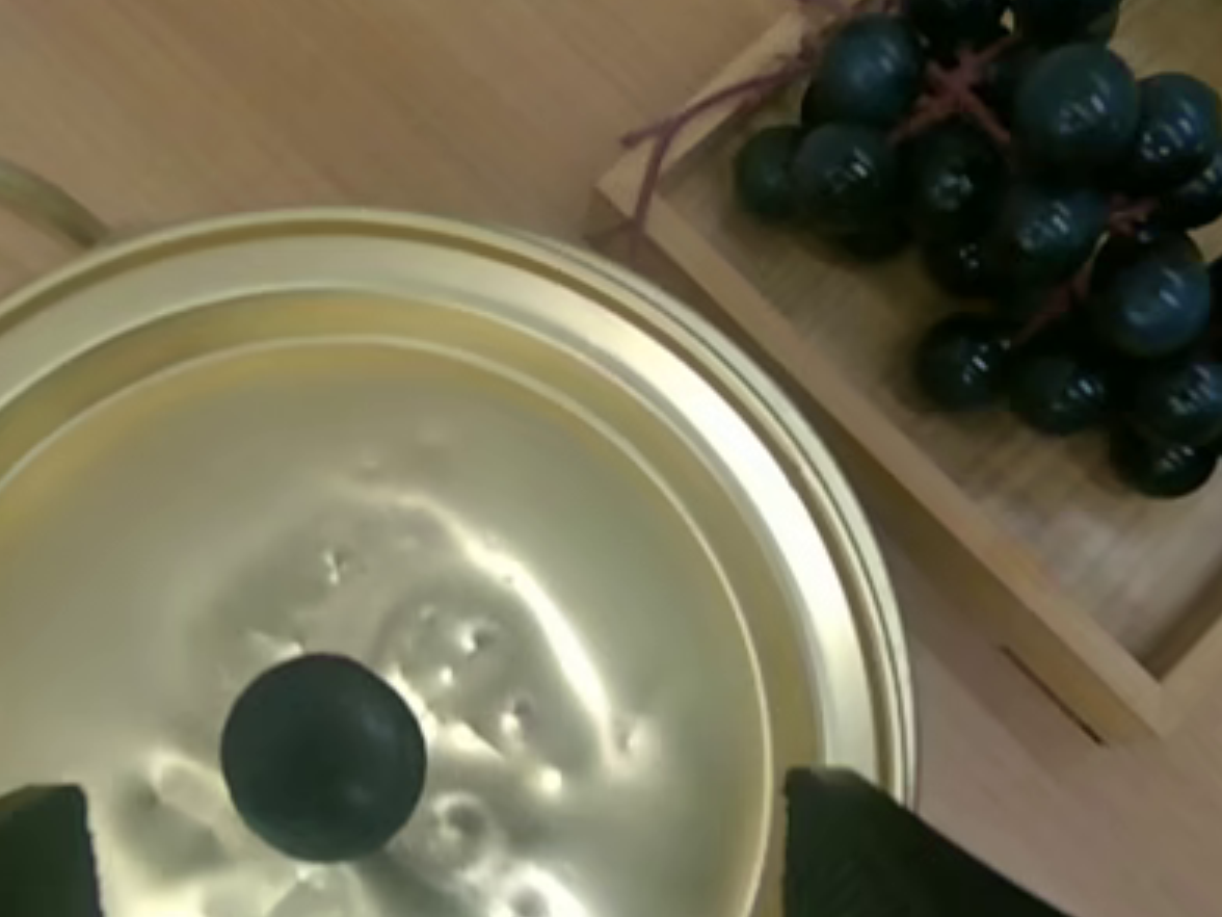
The tray at x=1117, y=594 sits 0.26 meters from the camera.
